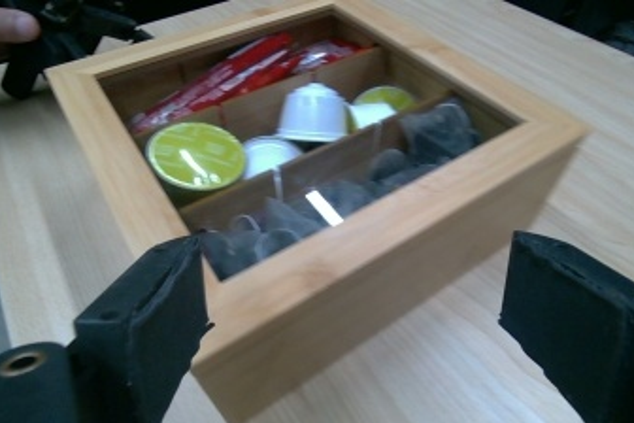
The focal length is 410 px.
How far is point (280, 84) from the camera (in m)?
0.267
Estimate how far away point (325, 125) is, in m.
0.255
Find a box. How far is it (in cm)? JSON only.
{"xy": [297, 308], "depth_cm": 15.6}
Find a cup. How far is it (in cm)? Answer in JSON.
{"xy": [314, 108], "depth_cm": 25.5}
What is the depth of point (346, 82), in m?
0.296
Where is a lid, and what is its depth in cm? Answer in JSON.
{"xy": [195, 152], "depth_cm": 22.9}
